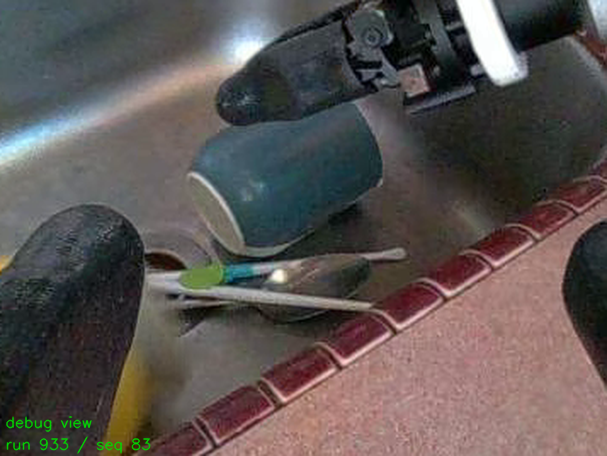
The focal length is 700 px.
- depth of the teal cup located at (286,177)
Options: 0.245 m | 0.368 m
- 0.368 m
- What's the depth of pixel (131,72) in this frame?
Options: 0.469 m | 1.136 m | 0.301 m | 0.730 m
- 0.469 m
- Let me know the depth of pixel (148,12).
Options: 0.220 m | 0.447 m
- 0.447 m
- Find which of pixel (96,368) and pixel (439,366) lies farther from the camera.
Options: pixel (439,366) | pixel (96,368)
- pixel (439,366)
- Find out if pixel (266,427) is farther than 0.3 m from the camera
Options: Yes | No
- No
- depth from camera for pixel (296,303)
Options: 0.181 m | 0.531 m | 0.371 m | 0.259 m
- 0.371 m
